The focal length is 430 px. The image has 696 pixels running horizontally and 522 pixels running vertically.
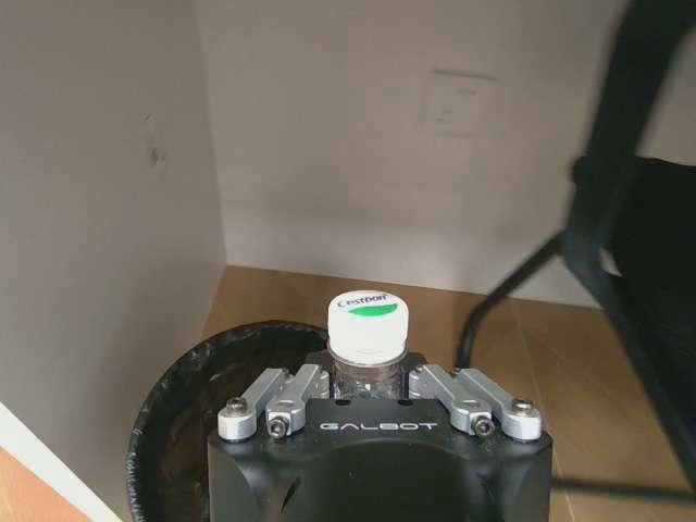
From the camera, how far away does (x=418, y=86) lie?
0.584 m

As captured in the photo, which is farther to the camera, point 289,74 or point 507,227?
point 507,227

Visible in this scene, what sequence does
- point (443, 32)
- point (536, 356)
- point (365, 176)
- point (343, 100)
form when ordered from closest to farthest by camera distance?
point (443, 32)
point (343, 100)
point (365, 176)
point (536, 356)

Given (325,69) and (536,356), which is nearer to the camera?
(325,69)

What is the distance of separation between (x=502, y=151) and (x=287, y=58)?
34.2cm

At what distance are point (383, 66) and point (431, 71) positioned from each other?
0.065 m

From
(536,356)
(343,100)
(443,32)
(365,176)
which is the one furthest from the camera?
(536,356)

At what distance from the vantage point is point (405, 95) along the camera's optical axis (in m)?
0.593

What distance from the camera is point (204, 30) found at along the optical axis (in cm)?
55.0

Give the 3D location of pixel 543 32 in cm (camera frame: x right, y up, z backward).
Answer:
(25.5, 29.7, -53.5)

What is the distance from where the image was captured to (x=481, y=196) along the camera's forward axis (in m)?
0.694

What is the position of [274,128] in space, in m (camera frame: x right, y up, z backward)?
(-0.102, 0.204, -0.637)

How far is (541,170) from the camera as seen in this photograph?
2.155ft

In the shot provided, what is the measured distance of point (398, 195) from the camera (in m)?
0.705

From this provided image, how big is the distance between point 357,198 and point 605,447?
56.6 centimetres

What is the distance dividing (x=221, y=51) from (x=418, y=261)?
47.8 cm

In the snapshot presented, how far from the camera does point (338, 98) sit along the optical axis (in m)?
0.600

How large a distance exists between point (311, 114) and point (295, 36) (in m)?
0.106

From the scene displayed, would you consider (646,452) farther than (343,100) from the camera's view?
Yes

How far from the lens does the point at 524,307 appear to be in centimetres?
84.6

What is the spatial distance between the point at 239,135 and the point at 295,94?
0.110 metres

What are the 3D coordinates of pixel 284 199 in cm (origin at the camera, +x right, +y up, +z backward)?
(-9.9, 11.1, -72.4)

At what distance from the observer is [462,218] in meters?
0.727
